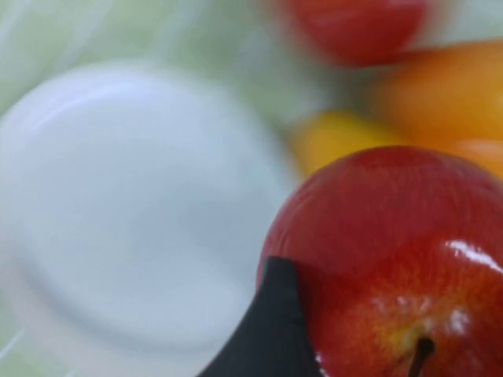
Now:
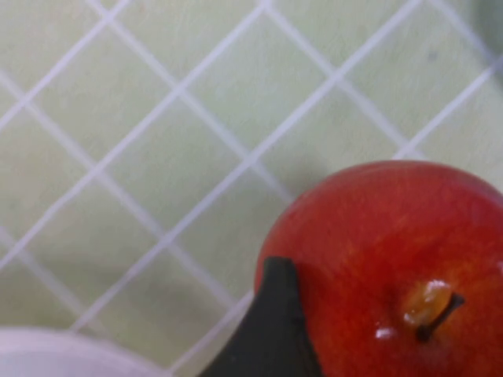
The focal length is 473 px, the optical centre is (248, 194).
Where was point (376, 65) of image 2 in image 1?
out of view
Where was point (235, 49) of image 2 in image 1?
out of view
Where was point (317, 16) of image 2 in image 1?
out of view
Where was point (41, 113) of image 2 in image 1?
out of view
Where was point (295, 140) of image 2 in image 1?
out of view
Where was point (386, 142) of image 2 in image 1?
out of view
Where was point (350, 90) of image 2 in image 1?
out of view
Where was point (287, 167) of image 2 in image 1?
out of view
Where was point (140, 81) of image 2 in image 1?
out of view
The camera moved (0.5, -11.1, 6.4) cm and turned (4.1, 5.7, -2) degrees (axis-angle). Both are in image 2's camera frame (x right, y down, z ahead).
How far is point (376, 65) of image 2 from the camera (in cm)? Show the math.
Match in image 1: out of view, so can't triangulate
Depth ≈ 19.7 cm
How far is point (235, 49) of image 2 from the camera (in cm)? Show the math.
Match in image 1: out of view, so can't triangulate
Depth ≈ 20.4 cm
